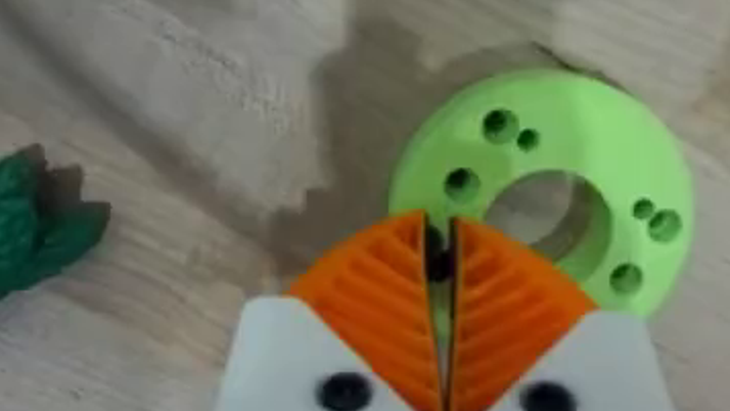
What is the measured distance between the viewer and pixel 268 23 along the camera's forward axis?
0.677 feet

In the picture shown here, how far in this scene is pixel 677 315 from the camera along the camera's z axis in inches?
9.48

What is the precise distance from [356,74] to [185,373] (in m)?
0.109

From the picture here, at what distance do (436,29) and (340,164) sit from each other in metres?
0.048

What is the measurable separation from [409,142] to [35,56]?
103 millimetres

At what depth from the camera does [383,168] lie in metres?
0.221

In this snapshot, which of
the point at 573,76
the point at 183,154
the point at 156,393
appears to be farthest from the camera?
the point at 156,393

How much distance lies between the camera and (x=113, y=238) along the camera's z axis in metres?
0.226

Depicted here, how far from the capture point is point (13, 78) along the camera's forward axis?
210mm

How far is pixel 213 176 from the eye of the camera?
8.69 inches

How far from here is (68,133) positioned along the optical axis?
21.6 centimetres

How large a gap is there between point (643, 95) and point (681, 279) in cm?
6.4

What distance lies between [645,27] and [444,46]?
59 millimetres

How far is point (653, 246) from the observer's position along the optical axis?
20.9cm

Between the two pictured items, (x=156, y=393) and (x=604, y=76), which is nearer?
(x=604, y=76)

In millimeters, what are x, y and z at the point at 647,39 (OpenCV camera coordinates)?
(82, -48, 210)

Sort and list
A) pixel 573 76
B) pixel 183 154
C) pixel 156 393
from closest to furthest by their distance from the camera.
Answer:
pixel 573 76 < pixel 183 154 < pixel 156 393

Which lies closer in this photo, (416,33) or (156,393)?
(416,33)

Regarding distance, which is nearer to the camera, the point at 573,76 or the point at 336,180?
the point at 573,76

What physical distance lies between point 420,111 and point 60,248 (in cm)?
10.5

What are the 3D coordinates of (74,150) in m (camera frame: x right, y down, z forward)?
(-0.081, -0.016, 0.217)

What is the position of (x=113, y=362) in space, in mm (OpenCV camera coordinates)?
(-77, 49, 240)

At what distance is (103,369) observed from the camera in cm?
24.0
